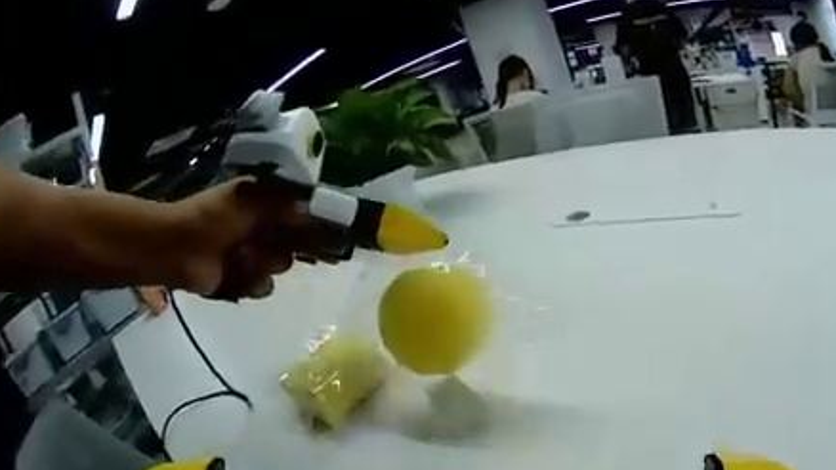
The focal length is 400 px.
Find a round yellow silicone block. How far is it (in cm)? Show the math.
Location: (434, 312)
Edge pixels: (378, 320), (491, 320)
Size in the image = 491 - 378 = 113 px
Physical size ≈ 8.1 cm
Distance = focal length × physical size / size in the image = 400 × 8.1 / 113 = 28.7 cm
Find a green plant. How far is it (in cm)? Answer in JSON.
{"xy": [378, 130], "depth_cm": 77.8}
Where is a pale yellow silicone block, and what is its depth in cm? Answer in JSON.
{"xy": [344, 369], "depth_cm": 34.9}
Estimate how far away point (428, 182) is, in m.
1.346
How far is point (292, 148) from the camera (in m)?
0.267
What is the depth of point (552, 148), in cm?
130.4
